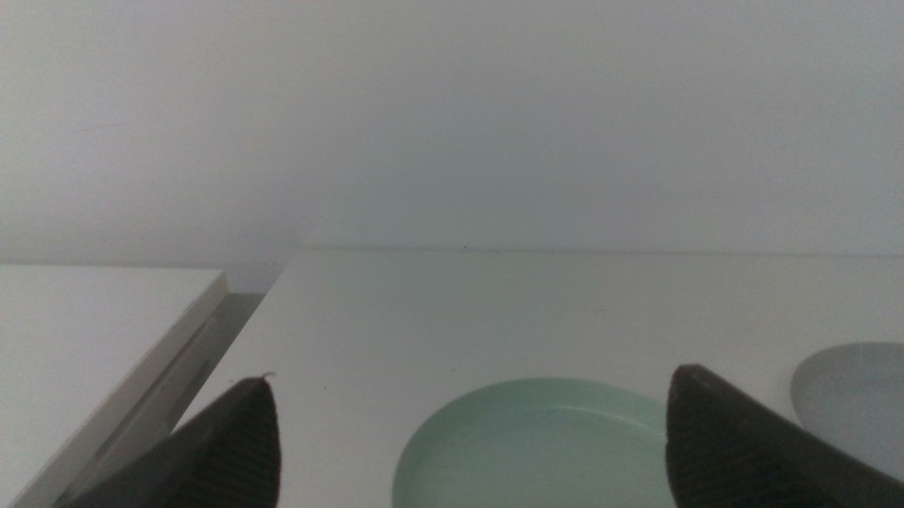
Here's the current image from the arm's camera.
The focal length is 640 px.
[request] To put the grey bowl at column 855, row 388 at the image centre by turning the camera, should the camera turn left or right?
[reply] right
[request] Measuring x from the photo's centre, increasing to the left, is the grey bowl at column 855, row 388's horizontal error negative or positive?
[reply] negative
